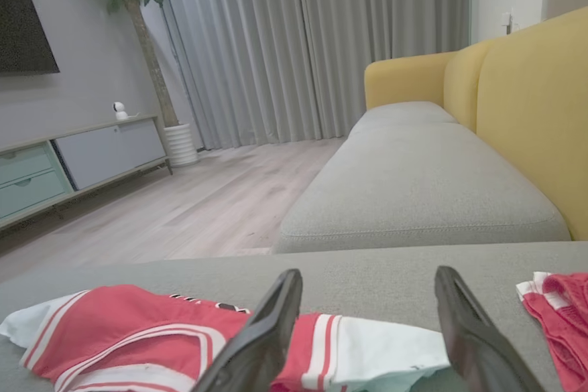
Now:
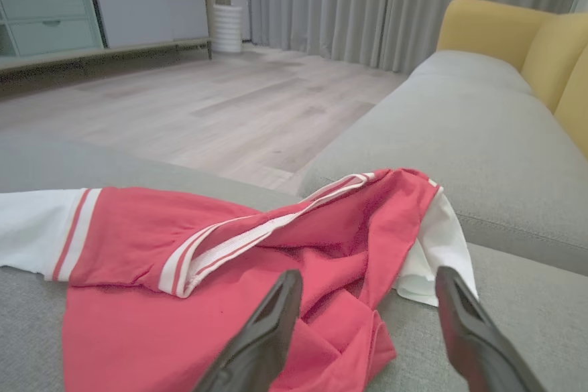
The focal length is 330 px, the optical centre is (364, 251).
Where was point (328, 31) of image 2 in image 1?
[271, 121]
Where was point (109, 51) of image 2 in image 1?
[79, 192]
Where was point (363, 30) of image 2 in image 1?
[300, 111]
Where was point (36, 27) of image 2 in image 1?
[10, 190]
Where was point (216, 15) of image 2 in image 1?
[168, 136]
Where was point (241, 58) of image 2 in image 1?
[200, 165]
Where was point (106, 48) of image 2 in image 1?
[76, 191]
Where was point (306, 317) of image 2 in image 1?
hidden
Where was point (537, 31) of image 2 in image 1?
[444, 69]
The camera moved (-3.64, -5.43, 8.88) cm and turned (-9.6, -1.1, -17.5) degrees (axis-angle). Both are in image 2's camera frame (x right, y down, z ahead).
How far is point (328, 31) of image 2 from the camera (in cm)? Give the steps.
Same point in image 1: (271, 121)
Lens distortion: small
Corrected for the turn = (271, 121) rotated by (9.6, 1.1, 17.5) degrees = (325, 30)
Shift in x = 325 − 328 = -3 px, too small to triangulate
Depth ≈ 329.6 cm
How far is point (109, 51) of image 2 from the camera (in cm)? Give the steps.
Same point in image 1: (79, 192)
Lens distortion: too large to triangulate
Depth ≈ 183.3 cm
